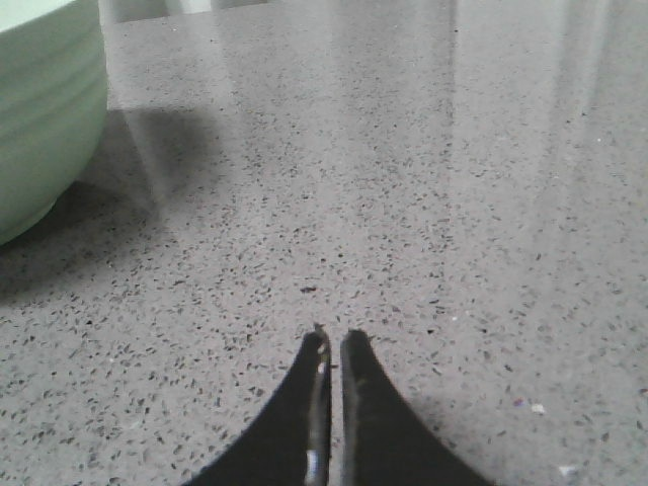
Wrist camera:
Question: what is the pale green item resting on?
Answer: it's sitting on the speckled grey surface.

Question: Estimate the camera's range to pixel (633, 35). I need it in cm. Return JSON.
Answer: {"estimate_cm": 36.4}

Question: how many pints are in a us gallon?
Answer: there are 8 pints in a us gallon.

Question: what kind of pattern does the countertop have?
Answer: it's covered in small dark speckles on a light grey background.

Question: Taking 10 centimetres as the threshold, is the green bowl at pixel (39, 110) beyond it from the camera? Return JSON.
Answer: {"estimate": true}

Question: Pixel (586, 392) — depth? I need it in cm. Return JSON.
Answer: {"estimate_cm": 14.4}

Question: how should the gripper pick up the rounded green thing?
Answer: grip it gently by its rim and keep it level as you lift.

